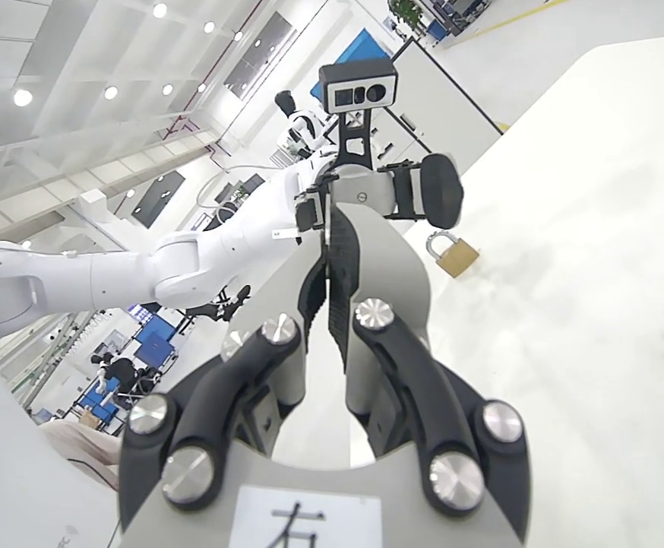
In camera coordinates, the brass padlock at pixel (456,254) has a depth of forty-six centimetres.
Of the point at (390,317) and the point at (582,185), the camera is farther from the point at (582,185).
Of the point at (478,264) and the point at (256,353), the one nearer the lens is the point at (256,353).
